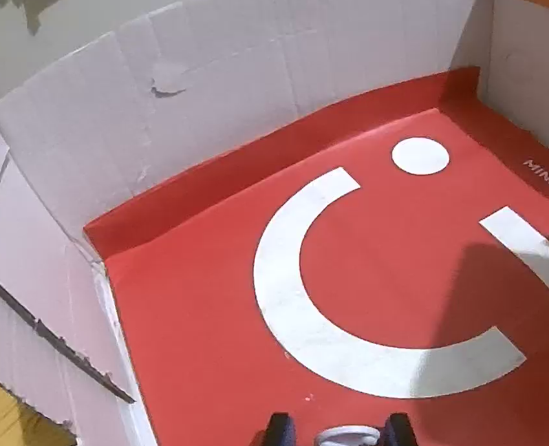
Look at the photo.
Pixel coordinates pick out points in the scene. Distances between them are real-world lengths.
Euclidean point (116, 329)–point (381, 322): 115mm
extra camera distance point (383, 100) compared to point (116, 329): 48mm
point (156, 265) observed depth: 184mm
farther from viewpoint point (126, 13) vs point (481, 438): point (126, 13)
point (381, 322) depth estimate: 138mm
